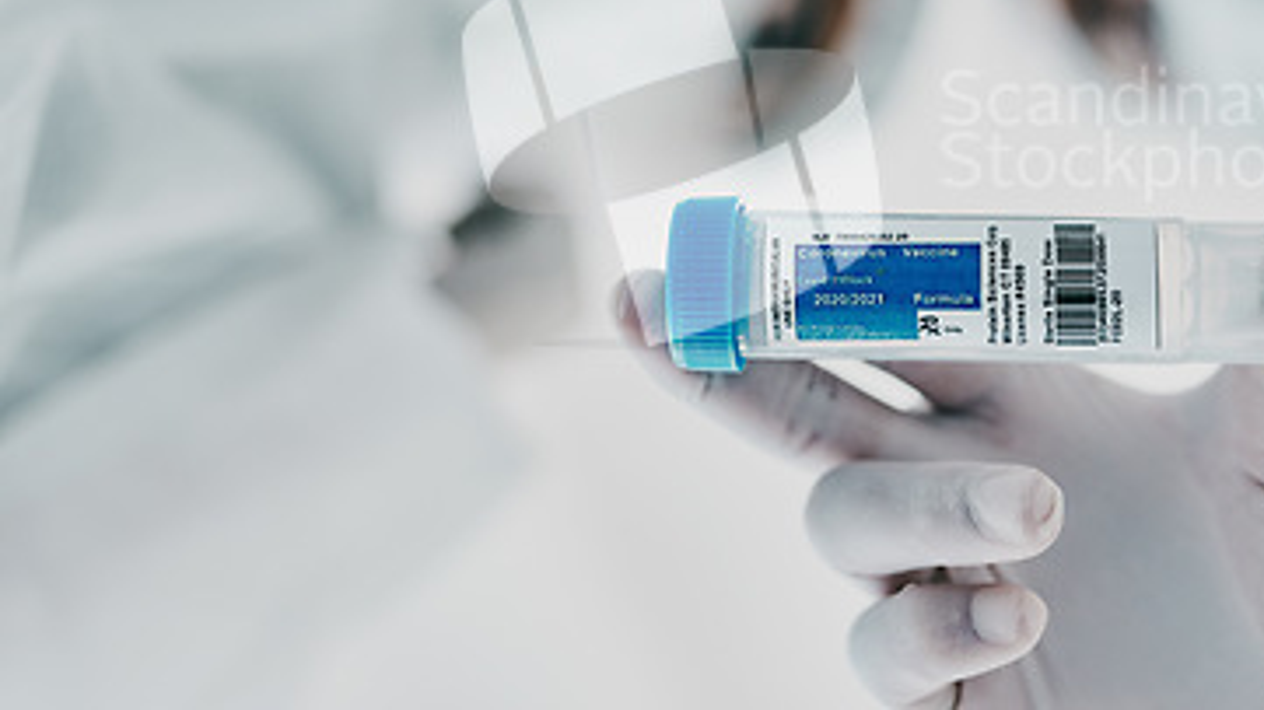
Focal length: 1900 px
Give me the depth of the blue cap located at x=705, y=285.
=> 28.9 cm
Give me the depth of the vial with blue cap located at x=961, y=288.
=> 28.2 cm
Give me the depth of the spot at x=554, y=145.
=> 33.4 cm
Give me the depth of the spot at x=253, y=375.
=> 36.8 cm
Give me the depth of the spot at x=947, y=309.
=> 28.3 cm
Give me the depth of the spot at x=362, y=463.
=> 39.1 cm
